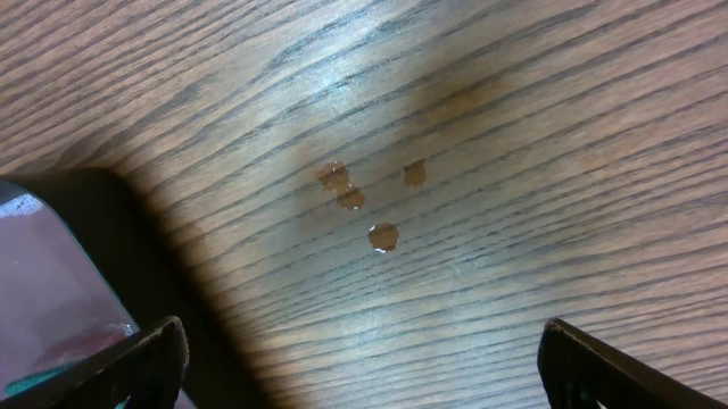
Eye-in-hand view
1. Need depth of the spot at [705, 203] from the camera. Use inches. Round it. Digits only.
6
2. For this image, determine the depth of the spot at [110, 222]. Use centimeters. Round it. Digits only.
15
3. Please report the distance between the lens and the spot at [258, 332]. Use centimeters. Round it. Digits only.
19
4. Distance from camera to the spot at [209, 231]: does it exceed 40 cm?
no
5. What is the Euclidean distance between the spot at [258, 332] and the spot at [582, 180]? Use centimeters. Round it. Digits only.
17
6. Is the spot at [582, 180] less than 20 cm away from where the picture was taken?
yes
